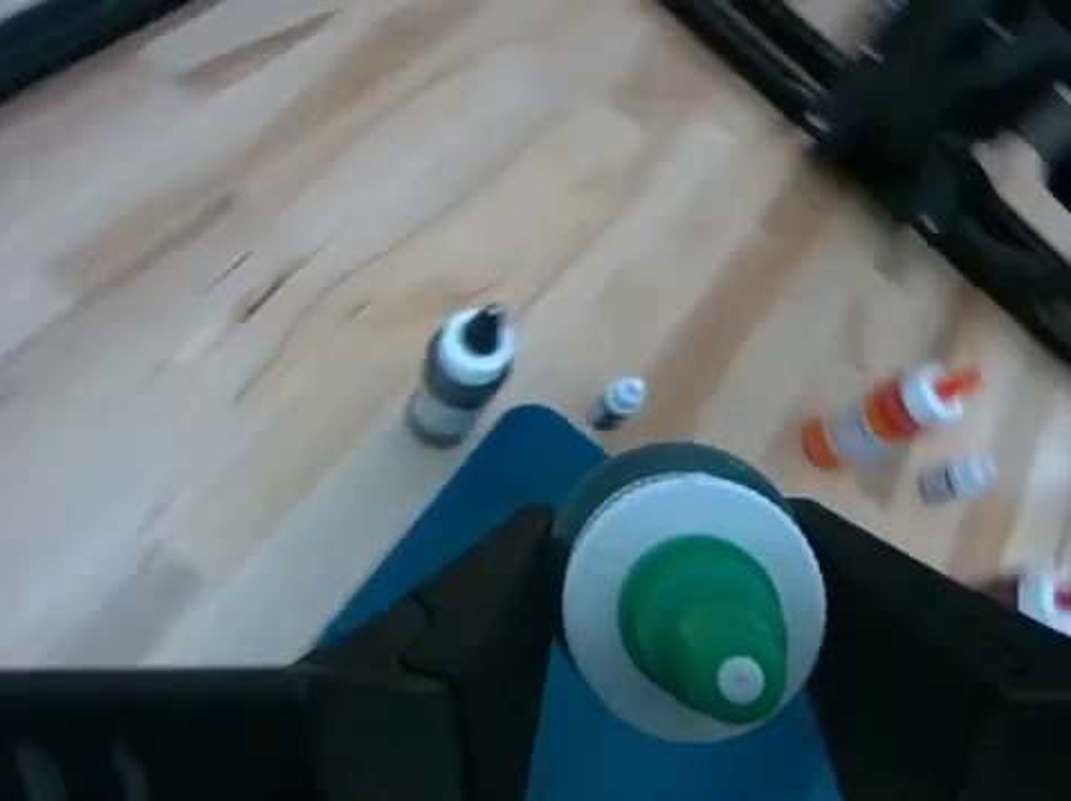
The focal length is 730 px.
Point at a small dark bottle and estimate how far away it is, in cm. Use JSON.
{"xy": [472, 344], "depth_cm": 28.1}
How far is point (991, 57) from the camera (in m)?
0.317
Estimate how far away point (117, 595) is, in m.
0.292
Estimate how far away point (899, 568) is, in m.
0.080
